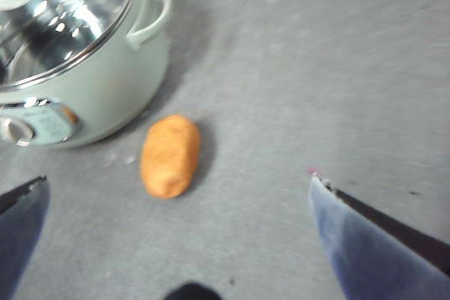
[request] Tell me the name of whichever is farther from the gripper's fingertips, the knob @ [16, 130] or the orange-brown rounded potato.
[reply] knob
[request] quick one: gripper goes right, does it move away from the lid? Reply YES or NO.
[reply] YES
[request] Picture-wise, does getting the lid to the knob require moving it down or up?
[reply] down
